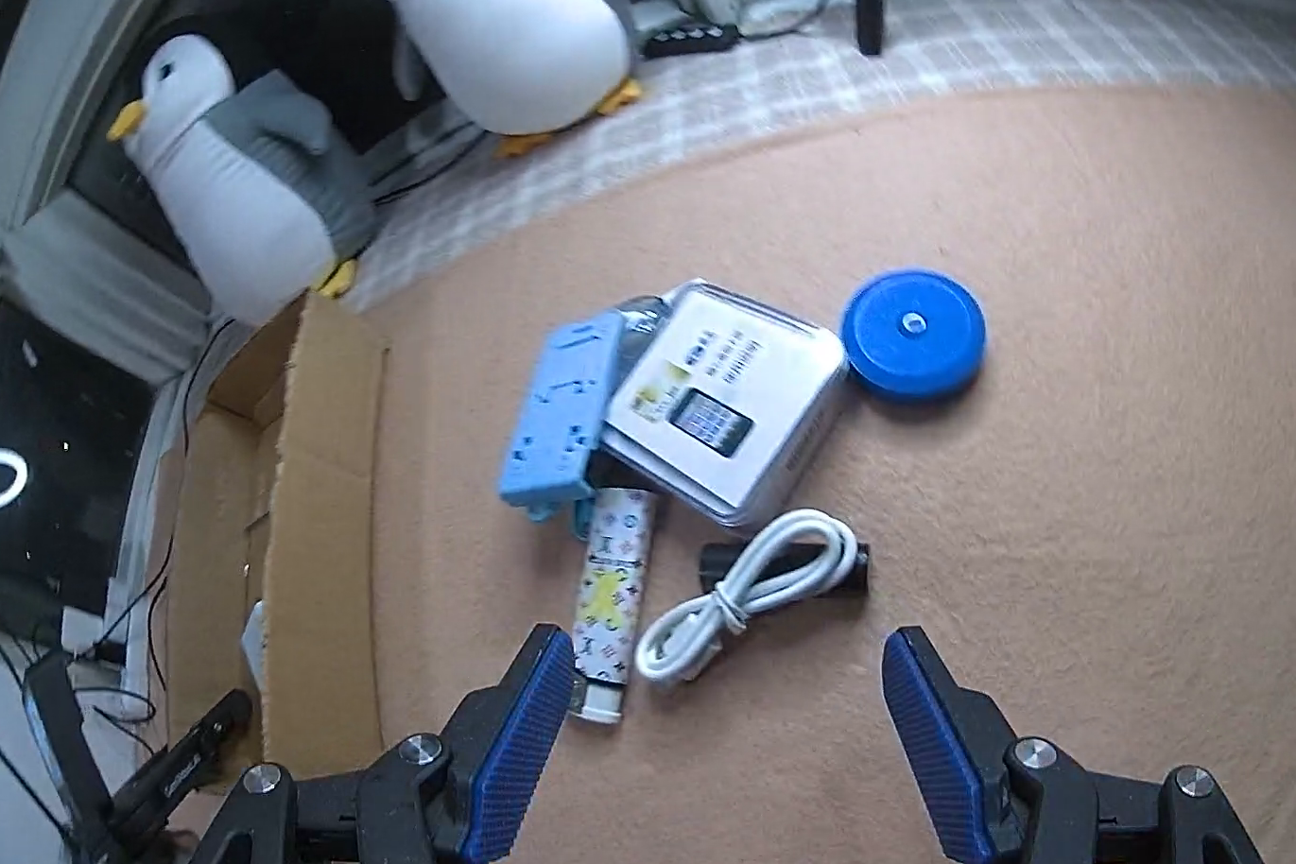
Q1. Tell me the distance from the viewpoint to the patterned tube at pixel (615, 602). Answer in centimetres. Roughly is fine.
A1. 19 centimetres

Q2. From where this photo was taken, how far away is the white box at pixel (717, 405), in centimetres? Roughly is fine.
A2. 18 centimetres

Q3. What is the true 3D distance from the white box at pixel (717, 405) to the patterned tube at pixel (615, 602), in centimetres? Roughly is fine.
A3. 7 centimetres

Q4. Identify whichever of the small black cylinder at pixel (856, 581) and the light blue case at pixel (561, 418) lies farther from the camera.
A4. the light blue case

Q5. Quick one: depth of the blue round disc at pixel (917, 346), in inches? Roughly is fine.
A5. 7 inches

